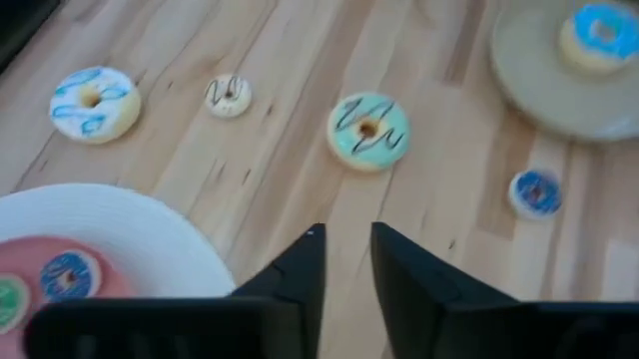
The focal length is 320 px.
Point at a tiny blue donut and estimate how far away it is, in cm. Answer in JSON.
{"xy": [70, 274], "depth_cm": 27.2}
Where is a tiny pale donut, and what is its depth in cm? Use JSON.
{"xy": [366, 129], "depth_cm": 32.5}
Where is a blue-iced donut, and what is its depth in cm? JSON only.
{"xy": [600, 31], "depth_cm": 35.4}
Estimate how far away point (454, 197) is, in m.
0.328
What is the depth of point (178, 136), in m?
0.343
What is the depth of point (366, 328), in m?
0.289
